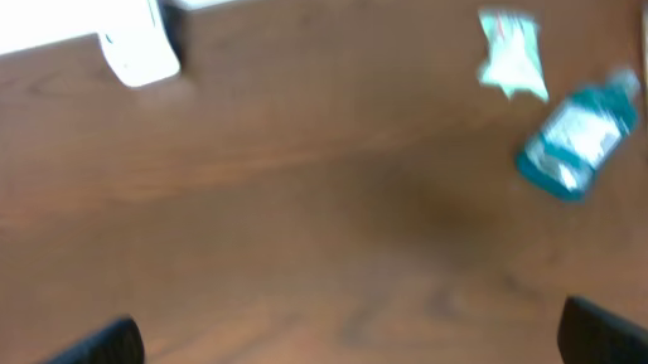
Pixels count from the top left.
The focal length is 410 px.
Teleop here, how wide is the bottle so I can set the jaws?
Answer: 72 mm
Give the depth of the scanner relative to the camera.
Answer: 546 mm
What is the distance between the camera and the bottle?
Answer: 431 mm
